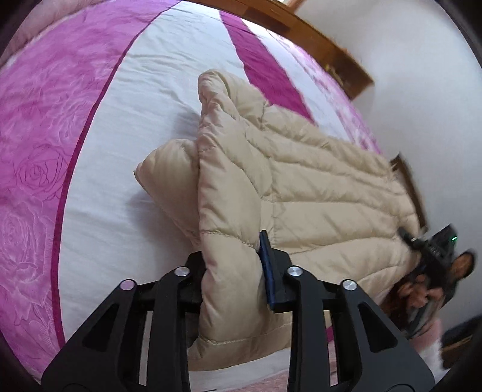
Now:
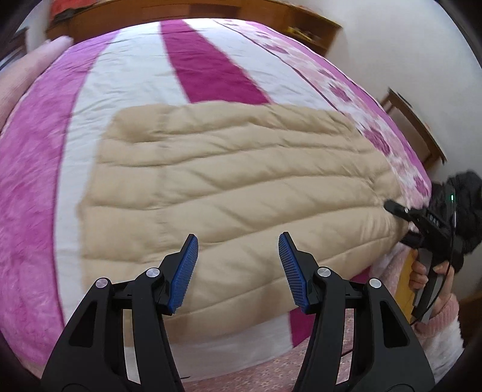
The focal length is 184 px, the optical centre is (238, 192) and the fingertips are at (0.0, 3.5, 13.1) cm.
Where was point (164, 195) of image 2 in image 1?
[278, 189]
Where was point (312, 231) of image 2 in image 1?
[365, 250]
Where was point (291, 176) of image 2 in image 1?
[359, 204]
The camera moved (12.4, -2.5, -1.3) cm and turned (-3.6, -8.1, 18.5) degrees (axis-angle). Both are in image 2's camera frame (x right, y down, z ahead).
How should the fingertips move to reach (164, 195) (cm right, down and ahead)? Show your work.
Same point in image 1: (278, 189)
Lens distortion: small
Without the rotation = (278, 189) rotated by (3.6, 8.1, -18.5) degrees = (301, 160)
Disparity in x = 301 − 164 = 137 px
Pixels from centre = 301 − 238 = 63 px
Depth = (focal length × move right − pixels from centre × move ahead) ÷ disparity = (184 × 12.4 − 63 × (-1.3)) ÷ 137 = (2281.6 − (-81.9)) ÷ 137 = 2363.5 ÷ 137 = 17.3 cm
Right of the camera ≈ -7.4 cm
Down from the camera ≈ 0.2 cm
Offset = (right, down, depth) − fingertips = (-7.4, 0.2, 17.3) − (0.0, 3.5, 13.1) = (-7.4, -3.3, 4.2) cm
Between the fingers? no
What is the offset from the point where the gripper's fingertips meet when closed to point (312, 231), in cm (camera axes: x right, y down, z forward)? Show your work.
Same point in image 1: (365, 250)
Lens distortion: too large to triangulate
Depth ≈ 16.5 cm
Right of the camera ≈ 7.2 cm
Down from the camera ≈ 3.8 cm
Offset = (right, down, depth) − fingertips = (7.2, 3.8, 16.5) − (0.0, 3.5, 13.1) = (7.2, 0.3, 3.4) cm
Between the fingers? no
